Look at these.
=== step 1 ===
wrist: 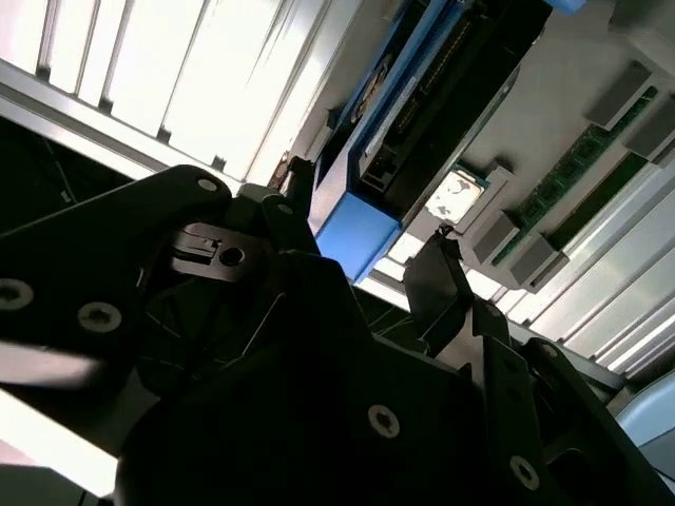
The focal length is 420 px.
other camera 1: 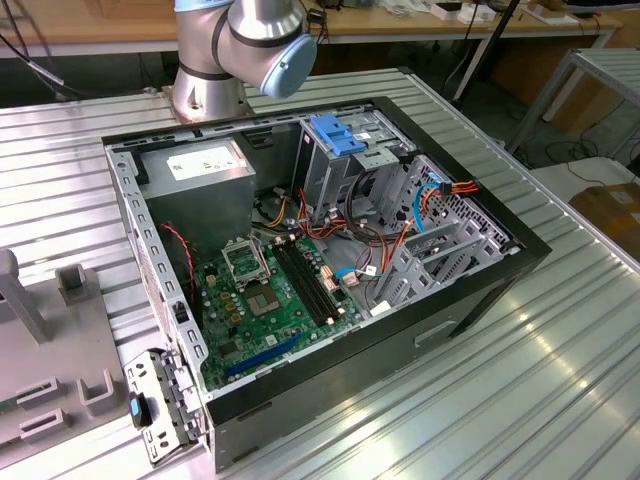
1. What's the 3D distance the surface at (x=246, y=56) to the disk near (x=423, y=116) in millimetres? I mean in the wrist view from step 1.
~174mm.
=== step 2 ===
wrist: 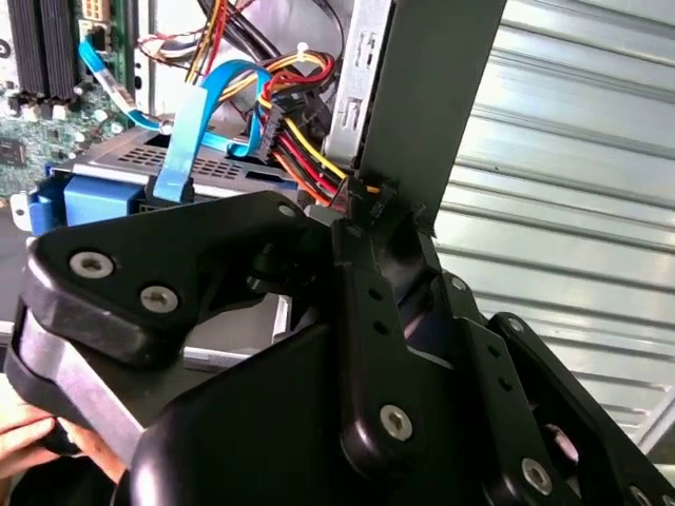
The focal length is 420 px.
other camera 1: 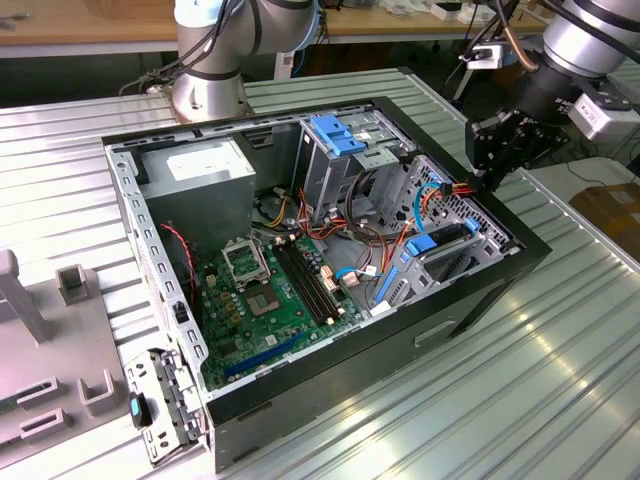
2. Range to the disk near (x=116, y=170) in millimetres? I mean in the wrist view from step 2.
~186mm.
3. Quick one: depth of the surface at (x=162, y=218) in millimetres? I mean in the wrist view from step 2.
~88mm.
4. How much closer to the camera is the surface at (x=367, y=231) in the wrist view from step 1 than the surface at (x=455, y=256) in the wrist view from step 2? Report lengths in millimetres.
247mm.
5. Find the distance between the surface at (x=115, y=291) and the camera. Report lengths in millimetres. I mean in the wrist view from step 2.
~67mm.
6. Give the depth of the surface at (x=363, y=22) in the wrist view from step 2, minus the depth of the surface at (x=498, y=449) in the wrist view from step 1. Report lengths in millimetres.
72mm.
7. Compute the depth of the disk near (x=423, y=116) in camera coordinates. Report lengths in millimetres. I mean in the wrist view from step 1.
~118mm.
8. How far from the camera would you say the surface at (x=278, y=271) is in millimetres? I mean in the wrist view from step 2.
~109mm.
